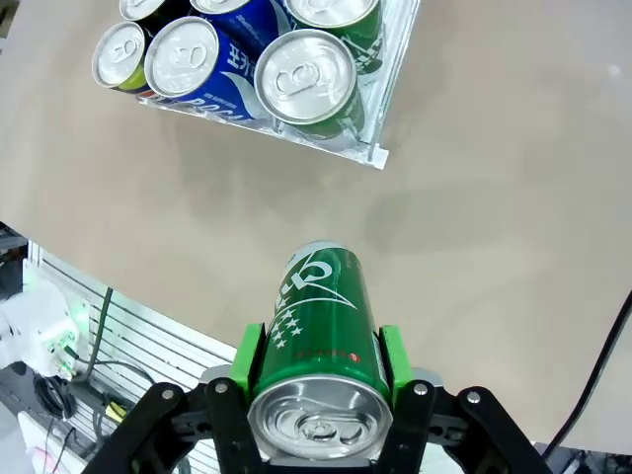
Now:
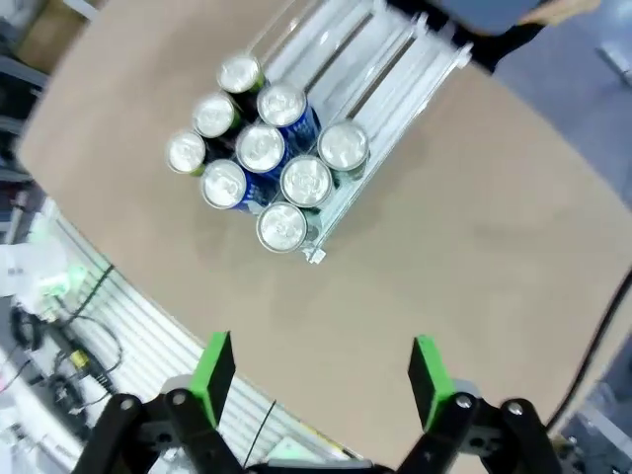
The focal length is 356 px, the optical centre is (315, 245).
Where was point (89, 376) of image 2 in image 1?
hidden
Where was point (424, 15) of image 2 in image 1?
out of view
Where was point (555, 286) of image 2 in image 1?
out of view
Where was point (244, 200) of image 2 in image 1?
[222, 71]
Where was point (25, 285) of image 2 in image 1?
[25, 346]
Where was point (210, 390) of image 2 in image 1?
on the gripper
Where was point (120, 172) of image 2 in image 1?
[75, 159]
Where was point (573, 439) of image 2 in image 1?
out of view
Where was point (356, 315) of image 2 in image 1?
[463, 233]
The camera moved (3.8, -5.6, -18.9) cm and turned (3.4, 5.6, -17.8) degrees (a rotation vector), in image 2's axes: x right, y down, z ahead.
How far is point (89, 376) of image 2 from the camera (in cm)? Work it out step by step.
Same point in image 1: hidden, so can't triangulate
Depth by eye ≈ 72.3 cm
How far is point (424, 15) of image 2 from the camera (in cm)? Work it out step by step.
Same point in image 1: out of view, so can't triangulate
Depth by eye ≈ 42.3 cm
